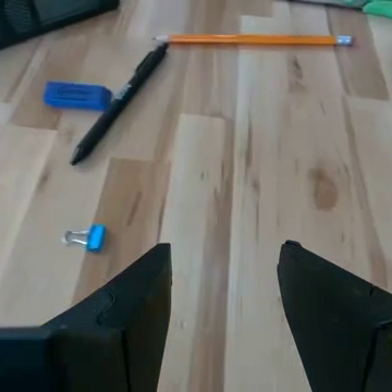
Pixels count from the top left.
**Question:** In 3D, how far are the fingertips from the dark pen at (x=119, y=99), in cm?
**Answer:** About 19.6cm.

**Question:** In 3D, how far are the fingertips from the blue eraser at (x=75, y=97), in cm?
**Answer:** About 20.8cm.

**Question:** In 3D, how far are the fingertips from the small blue binder clip at (x=84, y=236), in cm?
**Answer:** About 13.2cm.

